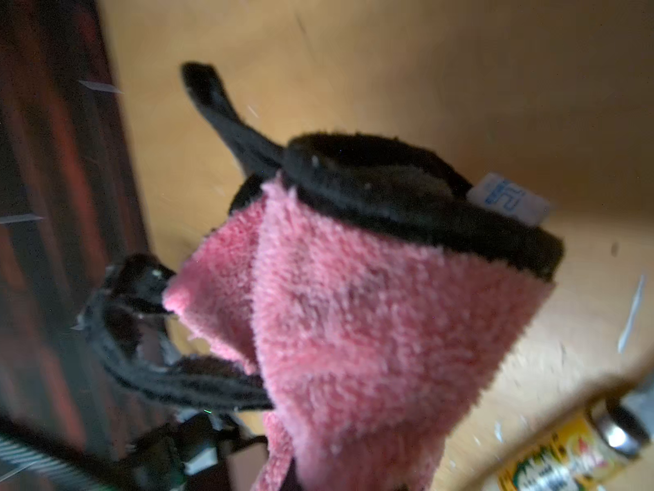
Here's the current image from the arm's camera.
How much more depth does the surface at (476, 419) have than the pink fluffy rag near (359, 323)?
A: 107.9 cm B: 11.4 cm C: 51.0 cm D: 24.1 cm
B
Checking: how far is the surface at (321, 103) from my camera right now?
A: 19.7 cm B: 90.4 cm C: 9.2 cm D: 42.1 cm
A
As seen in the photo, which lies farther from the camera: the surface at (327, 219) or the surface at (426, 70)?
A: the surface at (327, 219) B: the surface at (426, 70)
B
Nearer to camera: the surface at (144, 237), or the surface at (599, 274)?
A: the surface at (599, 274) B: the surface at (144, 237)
A
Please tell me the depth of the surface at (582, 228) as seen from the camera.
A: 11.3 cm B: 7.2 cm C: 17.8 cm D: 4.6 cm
A
